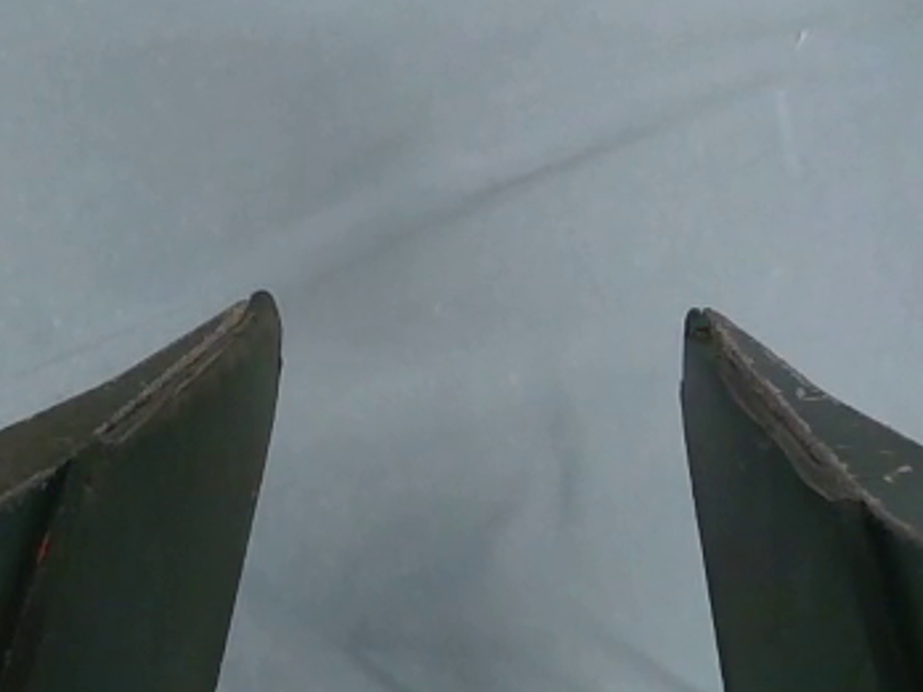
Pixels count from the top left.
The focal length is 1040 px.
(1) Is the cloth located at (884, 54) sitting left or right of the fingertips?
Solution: right
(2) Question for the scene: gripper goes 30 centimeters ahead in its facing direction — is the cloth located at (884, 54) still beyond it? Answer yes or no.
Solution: no
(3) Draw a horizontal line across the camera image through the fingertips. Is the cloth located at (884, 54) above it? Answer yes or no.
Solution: yes
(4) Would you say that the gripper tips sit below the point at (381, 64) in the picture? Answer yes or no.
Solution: yes
